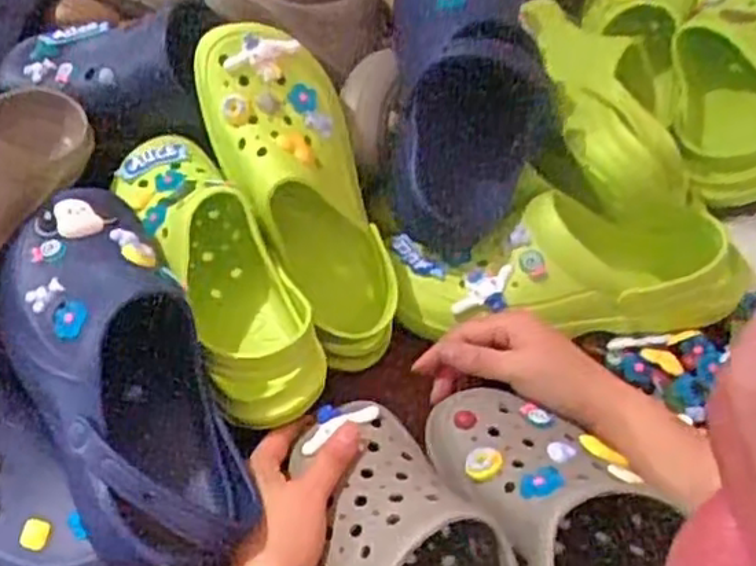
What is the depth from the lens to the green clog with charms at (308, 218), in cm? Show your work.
Edges: (215, 26), (383, 357)
Actual size across the view ~ 30.0 cm
Apparent size = sqrt((383 - 215)**2 + (357 - 26)**2) = 371 px
Focal length ~ 840 px
Depth = focal length * actual size / apparent size = 840 * 30.0 / 371 = 67.9 cm
